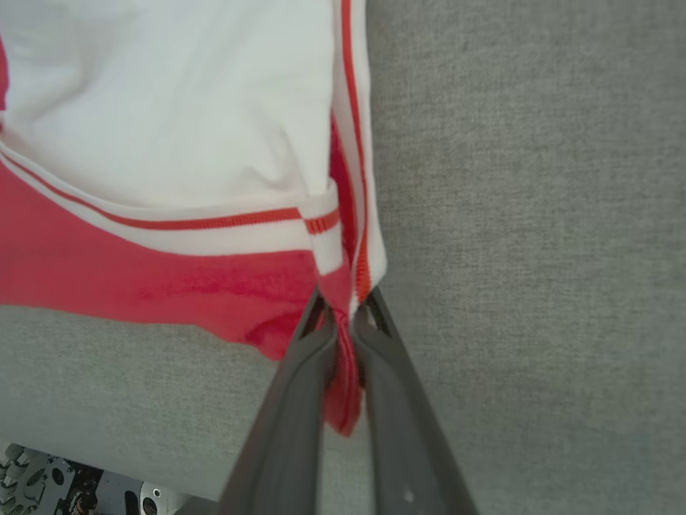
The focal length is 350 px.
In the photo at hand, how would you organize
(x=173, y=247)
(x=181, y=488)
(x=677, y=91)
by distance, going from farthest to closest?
(x=181, y=488)
(x=173, y=247)
(x=677, y=91)

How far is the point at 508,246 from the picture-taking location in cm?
10.5

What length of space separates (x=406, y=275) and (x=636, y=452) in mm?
87

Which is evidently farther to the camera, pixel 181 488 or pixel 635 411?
pixel 181 488

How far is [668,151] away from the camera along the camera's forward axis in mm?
94

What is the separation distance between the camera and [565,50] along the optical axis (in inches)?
3.85

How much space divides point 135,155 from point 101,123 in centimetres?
1.9

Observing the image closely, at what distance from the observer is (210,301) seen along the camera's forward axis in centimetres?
12.6

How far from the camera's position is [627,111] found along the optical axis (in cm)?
9.6

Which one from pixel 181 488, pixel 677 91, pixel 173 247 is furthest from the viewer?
pixel 181 488

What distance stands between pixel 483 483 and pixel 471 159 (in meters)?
0.106

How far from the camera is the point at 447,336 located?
0.369 ft

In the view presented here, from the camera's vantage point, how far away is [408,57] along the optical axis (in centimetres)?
10.6

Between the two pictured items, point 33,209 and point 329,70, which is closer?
point 329,70

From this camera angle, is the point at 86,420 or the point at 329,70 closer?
the point at 329,70

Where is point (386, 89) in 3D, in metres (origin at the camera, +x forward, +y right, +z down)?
(0.109, 0.013, -0.051)

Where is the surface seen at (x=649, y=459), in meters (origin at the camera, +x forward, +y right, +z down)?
(0.106, 0.093, 0.061)

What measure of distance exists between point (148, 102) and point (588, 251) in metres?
0.147

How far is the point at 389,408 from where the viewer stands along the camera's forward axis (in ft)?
0.209

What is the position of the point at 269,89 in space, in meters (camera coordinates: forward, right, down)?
(0.105, -0.022, -0.050)

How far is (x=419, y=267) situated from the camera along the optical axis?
0.111 meters

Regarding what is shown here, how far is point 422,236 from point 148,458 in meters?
0.153
